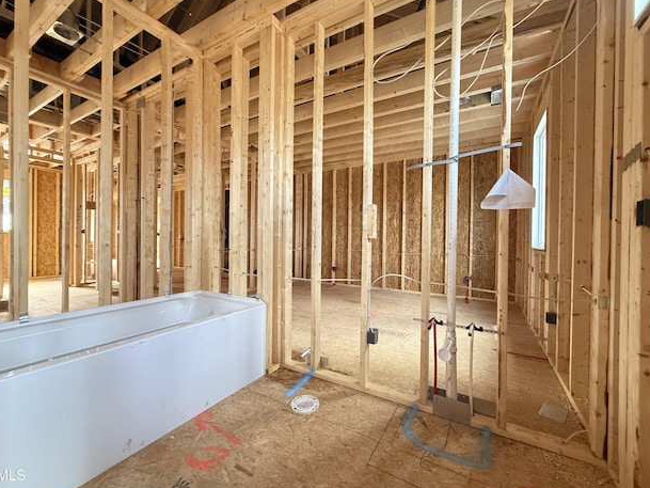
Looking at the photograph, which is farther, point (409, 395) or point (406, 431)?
point (409, 395)

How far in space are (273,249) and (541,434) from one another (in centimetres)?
221

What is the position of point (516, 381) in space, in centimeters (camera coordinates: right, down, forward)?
(160, 115, 235)

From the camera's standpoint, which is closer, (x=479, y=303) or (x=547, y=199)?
(x=547, y=199)

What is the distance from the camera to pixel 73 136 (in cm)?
547

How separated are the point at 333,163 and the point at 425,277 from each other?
17.9 feet

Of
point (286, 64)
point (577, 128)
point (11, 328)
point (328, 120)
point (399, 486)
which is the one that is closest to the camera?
point (399, 486)

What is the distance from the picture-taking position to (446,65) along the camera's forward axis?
323 cm

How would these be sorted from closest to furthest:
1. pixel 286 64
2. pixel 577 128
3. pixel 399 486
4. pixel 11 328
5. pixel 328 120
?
pixel 399 486, pixel 11 328, pixel 577 128, pixel 286 64, pixel 328 120

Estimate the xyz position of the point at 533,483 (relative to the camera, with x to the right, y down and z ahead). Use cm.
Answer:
(101, 116, 137)

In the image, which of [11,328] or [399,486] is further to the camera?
[11,328]

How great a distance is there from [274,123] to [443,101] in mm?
2520

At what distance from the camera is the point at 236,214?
2671mm

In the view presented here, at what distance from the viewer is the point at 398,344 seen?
3117 mm

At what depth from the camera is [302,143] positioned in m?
5.61

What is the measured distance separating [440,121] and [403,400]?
393 cm

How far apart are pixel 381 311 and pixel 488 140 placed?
377 cm

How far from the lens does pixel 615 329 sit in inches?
55.2

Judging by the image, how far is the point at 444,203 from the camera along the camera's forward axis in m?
5.72

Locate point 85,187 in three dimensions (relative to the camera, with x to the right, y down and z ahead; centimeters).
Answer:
(-580, -137, 691)

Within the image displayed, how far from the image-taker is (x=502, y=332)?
167 cm

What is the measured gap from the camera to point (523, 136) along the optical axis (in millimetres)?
4733

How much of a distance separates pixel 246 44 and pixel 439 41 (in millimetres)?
1947
